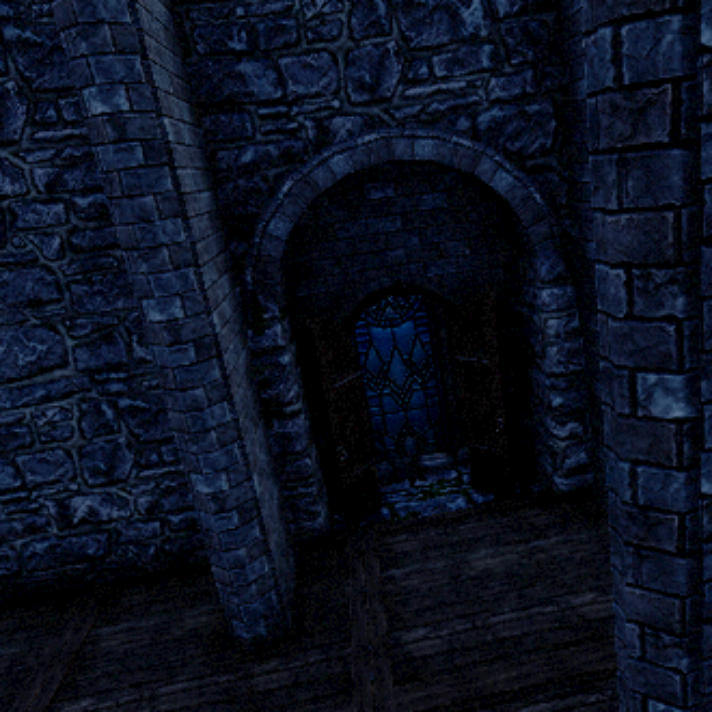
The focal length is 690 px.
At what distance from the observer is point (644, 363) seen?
2355mm

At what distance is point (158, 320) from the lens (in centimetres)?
571

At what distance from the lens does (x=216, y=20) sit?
6913 mm

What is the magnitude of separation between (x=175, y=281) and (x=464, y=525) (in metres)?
4.33

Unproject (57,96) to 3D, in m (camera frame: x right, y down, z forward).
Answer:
(-2.65, -2.33, 7.07)

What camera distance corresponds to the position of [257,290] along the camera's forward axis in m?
7.43

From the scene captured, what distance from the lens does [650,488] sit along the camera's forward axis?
2.47m

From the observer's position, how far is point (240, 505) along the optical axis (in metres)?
6.19

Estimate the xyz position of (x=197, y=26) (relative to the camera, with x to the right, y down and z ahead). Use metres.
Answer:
(-1.38, -2.98, 6.93)

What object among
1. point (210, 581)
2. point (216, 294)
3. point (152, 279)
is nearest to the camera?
point (152, 279)

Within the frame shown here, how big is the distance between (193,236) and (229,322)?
3.48ft

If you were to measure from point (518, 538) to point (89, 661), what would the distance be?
447 cm

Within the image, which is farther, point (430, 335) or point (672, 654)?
point (430, 335)

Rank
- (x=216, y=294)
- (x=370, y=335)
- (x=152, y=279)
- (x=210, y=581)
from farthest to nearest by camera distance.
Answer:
1. (x=370, y=335)
2. (x=210, y=581)
3. (x=216, y=294)
4. (x=152, y=279)

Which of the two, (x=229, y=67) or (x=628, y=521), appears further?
(x=229, y=67)

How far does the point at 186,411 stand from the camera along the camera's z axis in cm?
589

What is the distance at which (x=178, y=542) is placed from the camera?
322 inches

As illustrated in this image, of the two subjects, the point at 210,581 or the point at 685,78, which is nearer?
the point at 685,78

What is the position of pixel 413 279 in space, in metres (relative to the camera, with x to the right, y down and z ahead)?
(0.71, -0.85, 8.04)

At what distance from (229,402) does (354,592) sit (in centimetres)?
244

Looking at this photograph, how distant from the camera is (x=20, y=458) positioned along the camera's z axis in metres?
7.90

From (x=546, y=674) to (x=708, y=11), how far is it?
16.2 feet

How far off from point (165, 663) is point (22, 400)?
311 cm
